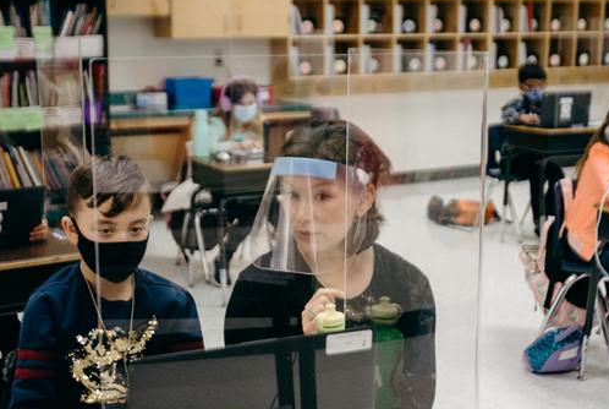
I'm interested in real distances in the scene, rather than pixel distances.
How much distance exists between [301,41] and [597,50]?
3390 mm

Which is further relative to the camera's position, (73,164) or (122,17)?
(122,17)

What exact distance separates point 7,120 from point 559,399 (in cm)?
323

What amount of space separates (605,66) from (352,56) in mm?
8085

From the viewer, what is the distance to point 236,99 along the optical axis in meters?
3.11

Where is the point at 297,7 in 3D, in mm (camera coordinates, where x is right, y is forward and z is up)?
(-58, 7568, 1675)

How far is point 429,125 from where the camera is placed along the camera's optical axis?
1732 mm

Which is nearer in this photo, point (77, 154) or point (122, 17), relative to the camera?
point (77, 154)

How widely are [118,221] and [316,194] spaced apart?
0.38 m

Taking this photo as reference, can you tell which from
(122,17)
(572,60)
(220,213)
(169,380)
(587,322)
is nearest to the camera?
(169,380)

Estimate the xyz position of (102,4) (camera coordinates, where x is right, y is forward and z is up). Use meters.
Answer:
(-1.26, 5.50, 1.24)

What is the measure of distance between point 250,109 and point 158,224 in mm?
1496

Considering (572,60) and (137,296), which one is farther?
(572,60)

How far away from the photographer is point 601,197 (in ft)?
11.9

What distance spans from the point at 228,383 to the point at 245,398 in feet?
0.11

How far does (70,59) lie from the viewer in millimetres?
4953

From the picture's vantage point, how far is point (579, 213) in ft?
12.1

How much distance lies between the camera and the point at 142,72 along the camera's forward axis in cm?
178

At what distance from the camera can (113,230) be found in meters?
1.70

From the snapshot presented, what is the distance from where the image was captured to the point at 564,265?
3751 mm

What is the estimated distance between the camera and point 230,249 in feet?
7.18

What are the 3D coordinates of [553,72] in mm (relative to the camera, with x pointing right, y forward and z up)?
(2469, 8817, 1304)

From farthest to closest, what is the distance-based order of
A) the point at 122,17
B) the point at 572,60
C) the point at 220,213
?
the point at 572,60 → the point at 122,17 → the point at 220,213
